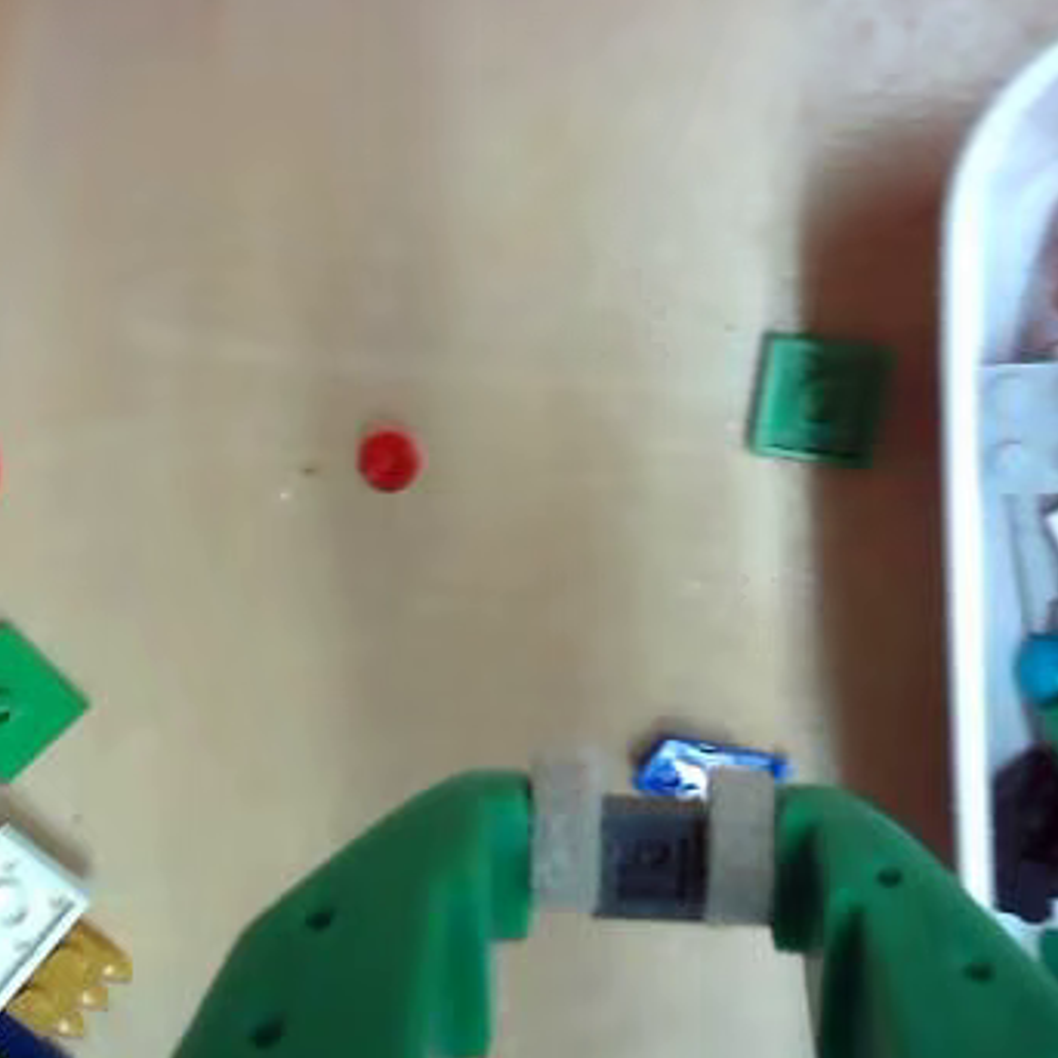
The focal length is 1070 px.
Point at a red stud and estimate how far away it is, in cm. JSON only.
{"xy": [387, 454], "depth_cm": 16.0}
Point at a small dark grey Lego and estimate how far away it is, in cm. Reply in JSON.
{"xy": [643, 865], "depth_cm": 10.7}
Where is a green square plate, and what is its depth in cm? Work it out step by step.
Pixel: (812, 399)
Endpoints: (755, 390), (883, 409)
Size in pixels = √((883 − 755)² + (409 − 390)²) = 129 px
Actual size ≈ 1.8 cm
Distance = focal length × actual size ÷ size in pixels = 1070 × 1.8 ÷ 129 = 14.9 cm
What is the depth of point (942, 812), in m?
0.16
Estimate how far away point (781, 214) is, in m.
0.15
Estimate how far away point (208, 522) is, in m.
0.16
